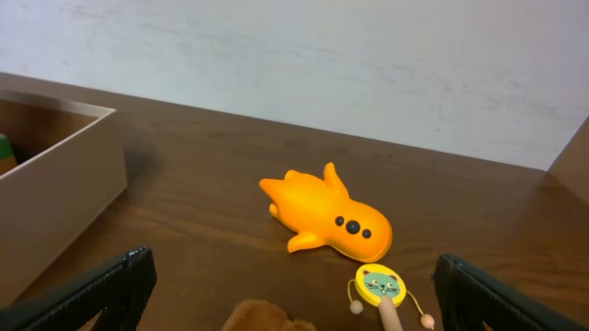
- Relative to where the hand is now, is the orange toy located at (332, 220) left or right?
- Right
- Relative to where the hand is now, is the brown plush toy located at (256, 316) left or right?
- Left
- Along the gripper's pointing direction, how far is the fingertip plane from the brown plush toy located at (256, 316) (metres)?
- 0.064 metres
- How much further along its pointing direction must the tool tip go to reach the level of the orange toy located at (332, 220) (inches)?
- 7.1 inches
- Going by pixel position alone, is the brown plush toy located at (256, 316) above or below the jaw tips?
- Below
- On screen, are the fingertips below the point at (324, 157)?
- Yes
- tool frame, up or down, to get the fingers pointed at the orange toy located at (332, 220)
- Down
